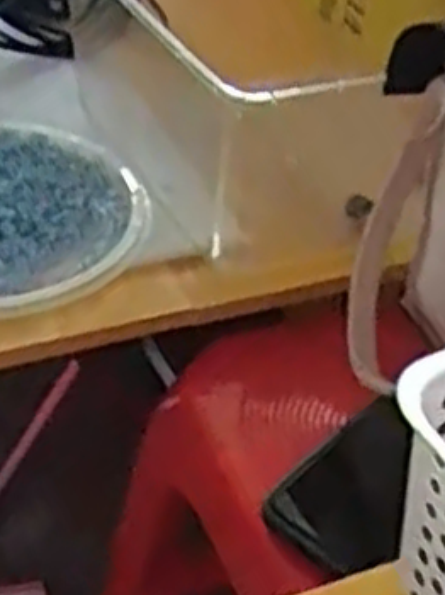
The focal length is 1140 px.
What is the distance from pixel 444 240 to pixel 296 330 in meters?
0.114

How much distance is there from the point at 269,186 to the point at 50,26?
237mm

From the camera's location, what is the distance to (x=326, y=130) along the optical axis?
0.921 meters

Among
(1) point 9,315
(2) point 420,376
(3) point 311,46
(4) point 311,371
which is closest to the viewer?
(2) point 420,376

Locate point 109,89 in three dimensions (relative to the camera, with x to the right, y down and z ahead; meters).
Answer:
(-0.094, -0.173, 0.942)

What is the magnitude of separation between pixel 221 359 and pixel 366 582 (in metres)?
0.271

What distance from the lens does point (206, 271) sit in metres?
0.772

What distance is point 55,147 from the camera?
2.743 feet

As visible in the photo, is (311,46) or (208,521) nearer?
(208,521)

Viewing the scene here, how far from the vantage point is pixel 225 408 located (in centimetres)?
73.3

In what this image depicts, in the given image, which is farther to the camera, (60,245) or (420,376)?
(60,245)

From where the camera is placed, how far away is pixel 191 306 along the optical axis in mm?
755

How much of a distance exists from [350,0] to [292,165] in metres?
0.238

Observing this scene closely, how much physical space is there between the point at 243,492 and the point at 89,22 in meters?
0.440

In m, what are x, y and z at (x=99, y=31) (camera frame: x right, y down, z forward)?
(-0.106, -0.228, 0.967)

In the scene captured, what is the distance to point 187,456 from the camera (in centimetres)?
75.2

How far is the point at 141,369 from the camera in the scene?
121.7cm

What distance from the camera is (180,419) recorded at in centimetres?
76.4

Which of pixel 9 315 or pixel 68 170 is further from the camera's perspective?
pixel 68 170

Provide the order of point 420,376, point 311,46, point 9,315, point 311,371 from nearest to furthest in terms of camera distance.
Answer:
point 420,376, point 9,315, point 311,371, point 311,46

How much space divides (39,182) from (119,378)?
1.520ft

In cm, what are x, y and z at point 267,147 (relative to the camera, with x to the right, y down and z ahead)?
(3.5, -11.8, 90.0)

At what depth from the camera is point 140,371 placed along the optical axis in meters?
1.216
